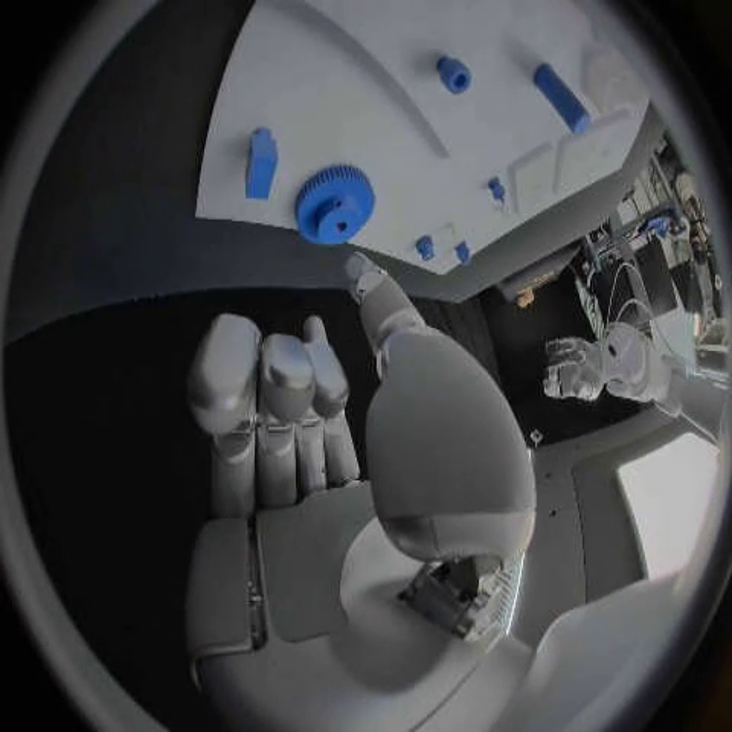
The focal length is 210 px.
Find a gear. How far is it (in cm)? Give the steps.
Pixel: (336, 205)
Opposite edges: (334, 166), (334, 243)
Size in the image = 243 − 166 = 77 px
Real size ≈ 4.6 cm
Distance = focal length × real size / size in the image = 210 × 4.6 / 77 = 12.5 cm
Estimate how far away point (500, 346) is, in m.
2.504
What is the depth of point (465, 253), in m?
0.260
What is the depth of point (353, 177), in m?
0.113
